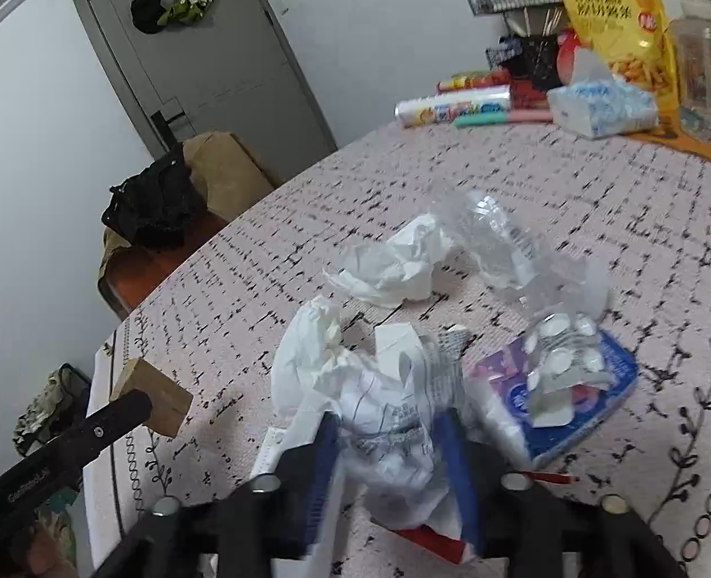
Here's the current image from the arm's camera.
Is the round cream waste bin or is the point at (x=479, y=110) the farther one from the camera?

Not in view.

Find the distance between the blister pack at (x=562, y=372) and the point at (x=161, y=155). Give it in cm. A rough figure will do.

178

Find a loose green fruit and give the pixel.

Loose green fruit not found.

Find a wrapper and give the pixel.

(x=601, y=394)

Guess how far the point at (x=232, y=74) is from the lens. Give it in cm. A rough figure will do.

144

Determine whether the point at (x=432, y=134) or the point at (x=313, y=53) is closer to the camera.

point at (x=432, y=134)

